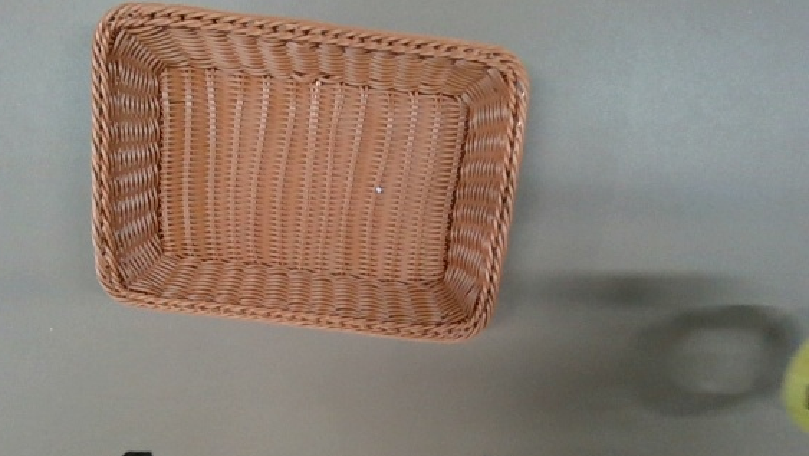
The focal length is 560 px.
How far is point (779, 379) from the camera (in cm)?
56.5
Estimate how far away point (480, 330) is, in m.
0.487
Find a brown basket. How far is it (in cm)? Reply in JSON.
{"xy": [302, 173], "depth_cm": 51.1}
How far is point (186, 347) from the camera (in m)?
0.557
